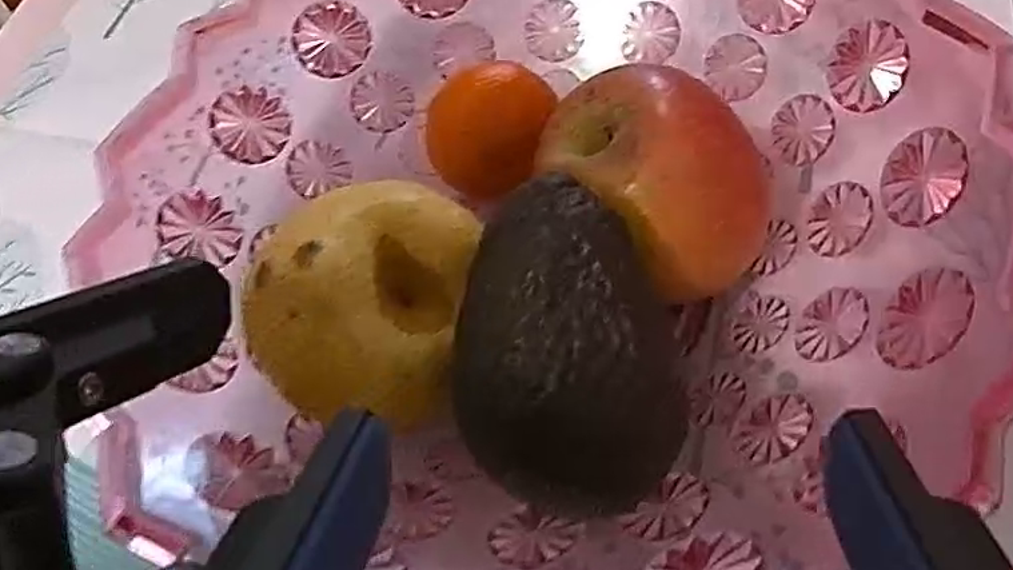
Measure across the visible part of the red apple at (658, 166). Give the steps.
Real size: about 7.0 cm
Edge pixels: (572, 90), (758, 254)
Size in the image = sqrt((758 - 572)^2 + (254 - 90)^2) = 248 px
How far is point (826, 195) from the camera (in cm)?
23.9
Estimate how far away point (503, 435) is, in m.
0.178
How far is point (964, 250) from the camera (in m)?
0.191
